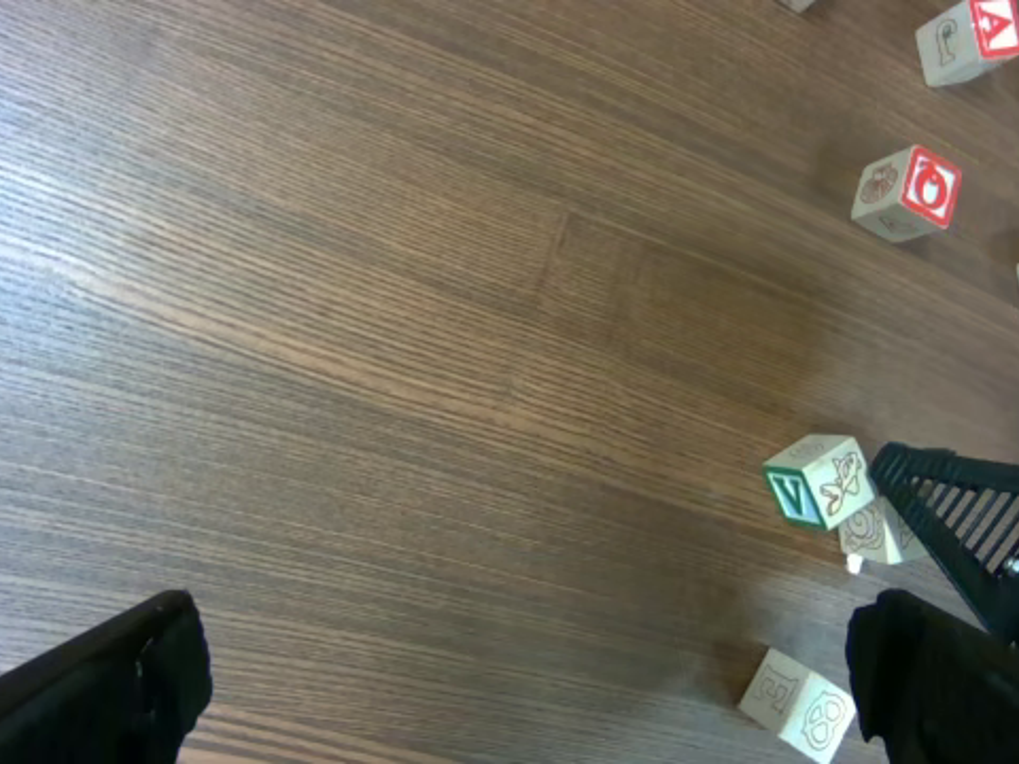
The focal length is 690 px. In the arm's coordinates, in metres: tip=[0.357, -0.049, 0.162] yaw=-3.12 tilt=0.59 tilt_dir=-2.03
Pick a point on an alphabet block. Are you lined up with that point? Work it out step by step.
Alphabet block: at (824, 484)
Going straight down, the gripper lands at: (398, 498)
Error right in the image ≈ 0.170 m
Error up in the image ≈ 0.004 m
Image right, in the arm's axes = (cos(yaw), sin(yaw)) = (cos(-3.12), sin(-3.12)) = (-1.000, -0.022)
Image up, in the arm's axes = (-sin(yaw), cos(yaw)) = (0.022, -1.000)
Move = error right × image right + error up × image up = 0.170 × (-1.000, -0.022) + 0.004 × (0.022, -1.000) = (-0.170, -0.008) m
Goal = tip + move = (0.357, -0.049) + (-0.170, -0.008) = (0.187, -0.057) m
Distance to move = √((-0.170)² + (-0.008)²) = 0.170 m
Lined up (within 0.02 m)? 0.170 ≥ 0.02, so no
